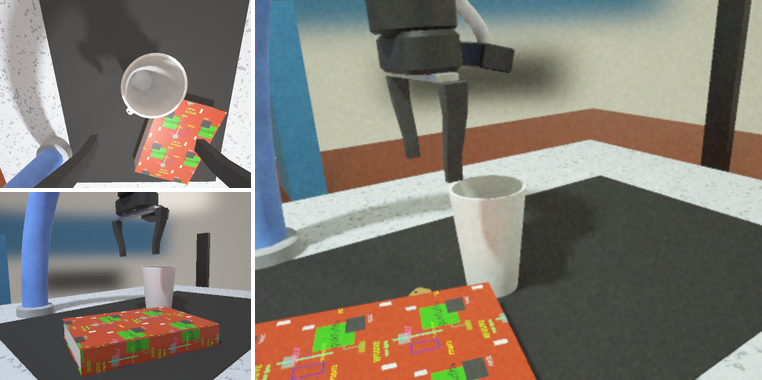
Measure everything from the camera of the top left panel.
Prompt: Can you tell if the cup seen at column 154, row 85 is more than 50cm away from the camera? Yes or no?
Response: No.

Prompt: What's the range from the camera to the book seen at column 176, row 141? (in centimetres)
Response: About 21.5cm.

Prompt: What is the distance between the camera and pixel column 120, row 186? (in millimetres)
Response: About 295mm.

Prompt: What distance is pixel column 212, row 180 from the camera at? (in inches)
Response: About 10.8in.

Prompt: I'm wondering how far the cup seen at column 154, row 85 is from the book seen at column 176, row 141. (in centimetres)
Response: About 14.1cm.

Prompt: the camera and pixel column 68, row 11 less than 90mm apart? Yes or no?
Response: No.

